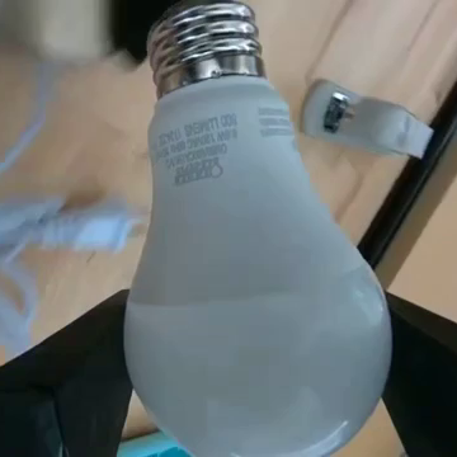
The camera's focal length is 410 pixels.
Robot, is the bulb under 20 millimeters from your finger tips? (Y/N)
=> N
